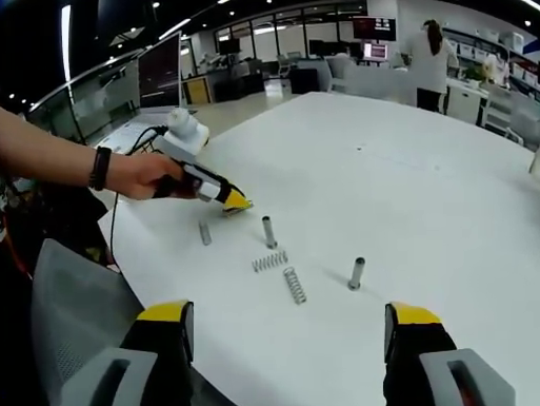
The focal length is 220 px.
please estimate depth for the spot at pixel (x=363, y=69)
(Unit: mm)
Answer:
~1066 millimeters
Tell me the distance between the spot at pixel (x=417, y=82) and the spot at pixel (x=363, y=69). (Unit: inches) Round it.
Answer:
~14 inches
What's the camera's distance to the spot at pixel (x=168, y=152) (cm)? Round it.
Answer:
~31 centimeters
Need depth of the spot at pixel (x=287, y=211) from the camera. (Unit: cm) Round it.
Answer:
~40 centimeters
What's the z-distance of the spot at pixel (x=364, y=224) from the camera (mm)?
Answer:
~348 millimeters
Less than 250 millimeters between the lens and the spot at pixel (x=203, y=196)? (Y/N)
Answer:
N
